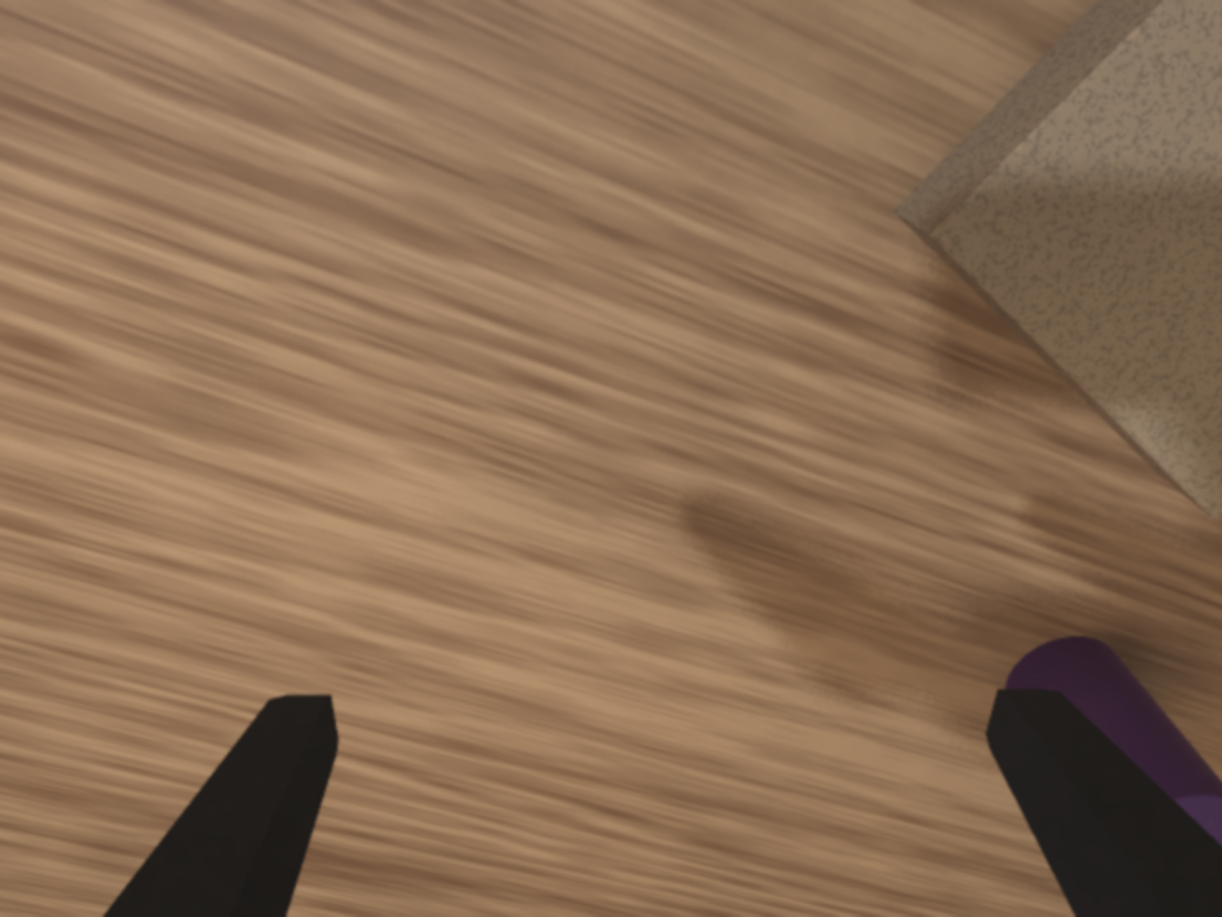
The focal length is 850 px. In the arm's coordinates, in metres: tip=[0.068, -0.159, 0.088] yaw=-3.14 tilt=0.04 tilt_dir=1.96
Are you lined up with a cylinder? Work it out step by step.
Cylinder: pixel (1135, 728)
Spot straight below the gripper: (614, 337)
Error right in the image ≈ 0.150 m
Error up in the image ≈ -0.104 m
Image right, in the arm's axes = (cos(yaw), sin(yaw)) = (cos(-3.14), sin(-3.14)) = (-1.000, -0.002)
Image up, in the arm's axes = (-sin(yaw), cos(yaw)) = (0.002, -1.000)
Move = error right × image right + error up × image up = 0.150 × (-1.000, -0.002) + (-0.104) × (0.002, -1.000) = (-0.150, 0.104) m
New position = tip + move = (0.068, -0.159) + (-0.150, 0.104) = (-0.082, -0.055) m
Length of the move = √((-0.150)² + 0.104²) = 0.183 m
Lined up (within 0.02 m)? 0.183 ≥ 0.02, so no
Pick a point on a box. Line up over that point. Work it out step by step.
Box: pixel (1179, 245)
Spot straight below the gripper: (614, 337)
Error right in the image ≈ 0.126 m
Error up in the image ≈ 0.032 m
Image right, in the arm's axes = (cos(yaw), sin(yaw)) = (cos(-3.14), sin(-3.14)) = (-1.000, -0.002)
Image up, in the arm's axes = (-sin(yaw), cos(yaw)) = (0.002, -1.000)
Move = error right × image right + error up × image up = 0.126 × (-1.000, -0.002) + 0.032 × (0.002, -1.000) = (-0.126, -0.032) m
New position = tip + move = (0.068, -0.159) + (-0.126, -0.032) = (-0.058, -0.191) m
Length of the move = √((-0.126)² + (-0.032)²) = 0.130 m
Lined up before the move (within 0.02 m)? 0.130 ≥ 0.02, so no
